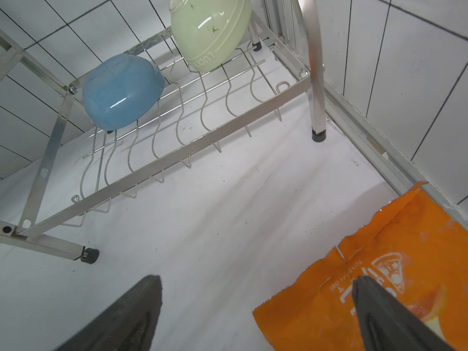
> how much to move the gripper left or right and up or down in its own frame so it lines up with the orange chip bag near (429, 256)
116 millimetres right / 21 millimetres down.
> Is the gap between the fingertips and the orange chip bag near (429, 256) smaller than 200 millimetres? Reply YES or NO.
YES.
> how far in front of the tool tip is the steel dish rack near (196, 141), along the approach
107 millimetres.
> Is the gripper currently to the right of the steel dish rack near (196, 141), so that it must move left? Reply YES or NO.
YES.
